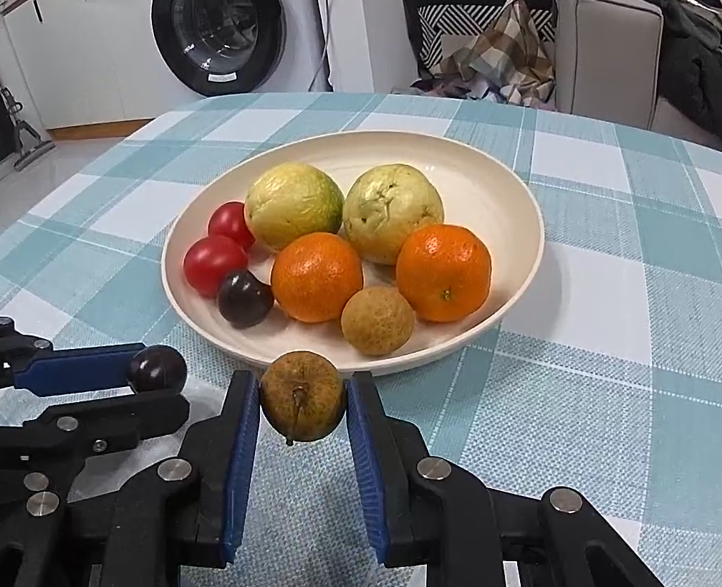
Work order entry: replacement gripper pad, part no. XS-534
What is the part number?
XS-534

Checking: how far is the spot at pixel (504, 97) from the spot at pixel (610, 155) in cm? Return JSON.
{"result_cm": 109.2}

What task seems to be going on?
A gripper is moving small round fruits to or from a plate of fruit.

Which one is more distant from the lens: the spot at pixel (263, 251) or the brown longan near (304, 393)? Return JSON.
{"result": "spot at pixel (263, 251)"}

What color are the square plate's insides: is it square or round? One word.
Round

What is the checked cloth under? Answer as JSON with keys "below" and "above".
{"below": "checked cloth", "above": "plate"}

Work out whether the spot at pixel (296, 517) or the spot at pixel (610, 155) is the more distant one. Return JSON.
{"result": "spot at pixel (610, 155)"}

